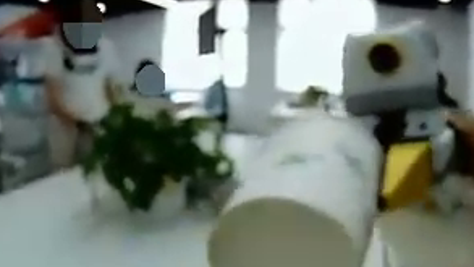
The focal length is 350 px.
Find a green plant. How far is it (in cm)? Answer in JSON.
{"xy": [141, 152], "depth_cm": 75.6}
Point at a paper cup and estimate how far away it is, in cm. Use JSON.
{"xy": [292, 233], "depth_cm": 11.0}
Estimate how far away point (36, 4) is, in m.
4.651
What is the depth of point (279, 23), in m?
5.497
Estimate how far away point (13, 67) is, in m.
4.226
